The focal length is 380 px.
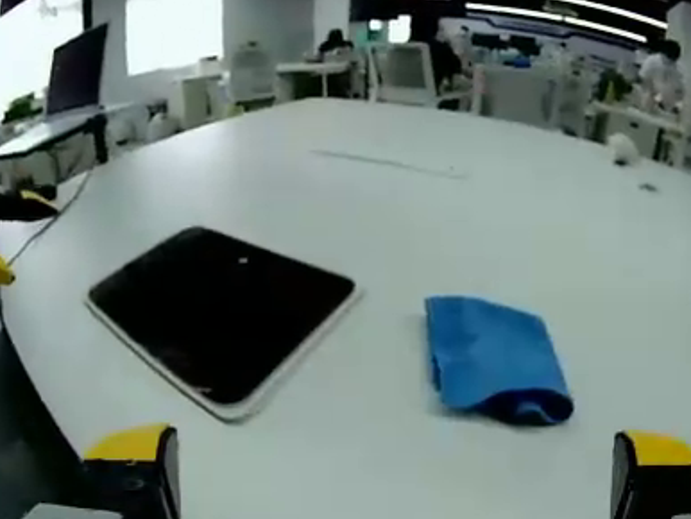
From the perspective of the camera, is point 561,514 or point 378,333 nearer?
point 561,514

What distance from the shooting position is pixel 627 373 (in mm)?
216

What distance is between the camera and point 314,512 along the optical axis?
0.518 ft

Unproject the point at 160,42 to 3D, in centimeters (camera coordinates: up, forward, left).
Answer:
(306.5, 425.6, 270.3)

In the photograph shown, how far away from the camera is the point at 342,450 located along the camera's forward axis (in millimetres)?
191

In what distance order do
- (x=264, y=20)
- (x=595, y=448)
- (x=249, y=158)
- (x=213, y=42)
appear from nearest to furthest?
1. (x=595, y=448)
2. (x=249, y=158)
3. (x=213, y=42)
4. (x=264, y=20)

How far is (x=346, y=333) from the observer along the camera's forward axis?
0.272 metres

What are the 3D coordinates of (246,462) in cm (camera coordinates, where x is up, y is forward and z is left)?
(-11.1, 18.3, 5.7)

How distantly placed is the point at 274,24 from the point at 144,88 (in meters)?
2.520

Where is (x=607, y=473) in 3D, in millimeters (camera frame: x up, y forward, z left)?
(-126, 154, -149)

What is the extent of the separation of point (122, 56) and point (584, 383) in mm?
5711

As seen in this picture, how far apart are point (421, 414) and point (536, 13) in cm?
651.2

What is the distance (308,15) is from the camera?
5880 mm

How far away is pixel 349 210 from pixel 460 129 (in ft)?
1.880

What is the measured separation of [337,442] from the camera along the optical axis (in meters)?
0.194

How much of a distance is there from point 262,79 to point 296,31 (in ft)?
9.653

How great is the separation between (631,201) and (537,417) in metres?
0.532

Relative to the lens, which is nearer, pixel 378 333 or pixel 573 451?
pixel 573 451

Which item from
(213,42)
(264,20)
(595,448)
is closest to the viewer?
(595,448)

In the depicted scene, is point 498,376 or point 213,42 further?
point 213,42

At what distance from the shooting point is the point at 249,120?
998mm

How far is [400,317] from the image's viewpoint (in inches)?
11.28

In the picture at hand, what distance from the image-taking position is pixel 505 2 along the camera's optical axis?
15.176 ft
